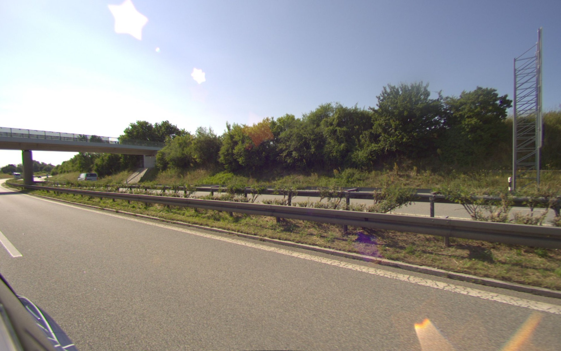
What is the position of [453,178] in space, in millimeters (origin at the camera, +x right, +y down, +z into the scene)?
(12083, 242, 19842)

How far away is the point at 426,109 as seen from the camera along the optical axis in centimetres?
2219

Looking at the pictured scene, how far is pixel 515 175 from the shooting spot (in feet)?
58.5

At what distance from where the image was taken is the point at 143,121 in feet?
234

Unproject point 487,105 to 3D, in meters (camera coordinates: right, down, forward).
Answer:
(14.04, -4.43, 19.37)

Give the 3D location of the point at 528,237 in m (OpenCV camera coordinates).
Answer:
(3.58, 0.87, 4.13)

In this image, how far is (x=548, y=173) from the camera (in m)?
16.9

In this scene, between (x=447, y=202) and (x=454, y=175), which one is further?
(x=454, y=175)

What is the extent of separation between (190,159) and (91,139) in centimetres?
1632

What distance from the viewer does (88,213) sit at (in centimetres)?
1266

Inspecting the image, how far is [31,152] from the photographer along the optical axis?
40705mm

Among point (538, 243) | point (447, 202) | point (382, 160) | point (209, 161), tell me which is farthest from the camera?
point (209, 161)

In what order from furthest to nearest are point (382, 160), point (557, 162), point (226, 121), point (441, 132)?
point (226, 121) > point (382, 160) > point (441, 132) > point (557, 162)

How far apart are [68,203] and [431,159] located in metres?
25.4

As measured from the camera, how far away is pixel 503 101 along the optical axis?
20.2m

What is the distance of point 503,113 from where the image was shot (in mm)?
19273

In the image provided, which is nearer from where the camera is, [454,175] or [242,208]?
[242,208]

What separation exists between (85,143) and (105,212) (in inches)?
1580

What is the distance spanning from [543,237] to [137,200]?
1315 centimetres

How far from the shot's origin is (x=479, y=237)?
14.8 ft

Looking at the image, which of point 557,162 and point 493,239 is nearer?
point 493,239

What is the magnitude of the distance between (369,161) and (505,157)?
30.0ft

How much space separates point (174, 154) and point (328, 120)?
29158mm
